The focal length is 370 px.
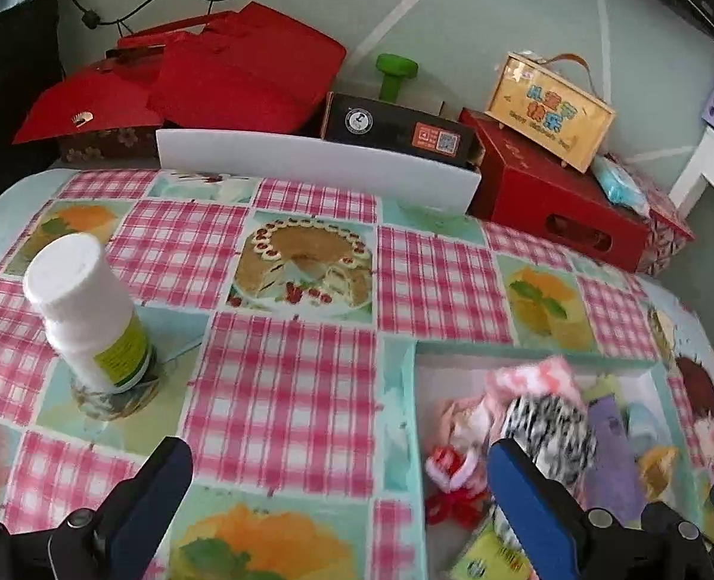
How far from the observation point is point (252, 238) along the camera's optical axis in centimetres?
31.3

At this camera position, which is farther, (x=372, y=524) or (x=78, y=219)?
(x=78, y=219)

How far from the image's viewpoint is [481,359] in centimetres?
25.6

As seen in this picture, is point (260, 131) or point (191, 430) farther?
point (260, 131)

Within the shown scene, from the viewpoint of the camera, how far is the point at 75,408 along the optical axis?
0.185m

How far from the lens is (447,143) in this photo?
16.16 inches

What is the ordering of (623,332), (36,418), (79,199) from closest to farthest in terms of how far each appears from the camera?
1. (36,418)
2. (79,199)
3. (623,332)

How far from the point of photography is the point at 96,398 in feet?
0.639

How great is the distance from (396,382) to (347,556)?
122 millimetres

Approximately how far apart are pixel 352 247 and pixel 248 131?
0.202 m

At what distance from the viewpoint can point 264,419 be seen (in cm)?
21.3

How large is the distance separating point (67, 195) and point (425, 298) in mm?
402

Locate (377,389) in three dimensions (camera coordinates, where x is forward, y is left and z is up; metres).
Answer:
(0.242, -0.014, -0.067)

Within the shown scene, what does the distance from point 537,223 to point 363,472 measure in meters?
0.437

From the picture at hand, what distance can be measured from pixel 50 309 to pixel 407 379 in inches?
8.16

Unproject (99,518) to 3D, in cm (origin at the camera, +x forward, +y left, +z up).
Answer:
(5.4, 5.7, -4.9)

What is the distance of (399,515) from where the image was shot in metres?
0.186

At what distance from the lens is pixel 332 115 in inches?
14.81

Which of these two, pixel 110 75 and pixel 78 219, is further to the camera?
pixel 110 75

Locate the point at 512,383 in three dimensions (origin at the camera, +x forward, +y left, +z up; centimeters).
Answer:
(21.7, -10.2, -5.8)

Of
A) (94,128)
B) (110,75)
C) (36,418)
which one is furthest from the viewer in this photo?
(110,75)

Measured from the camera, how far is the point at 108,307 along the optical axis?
0.161 meters

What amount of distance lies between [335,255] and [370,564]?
0.241 metres
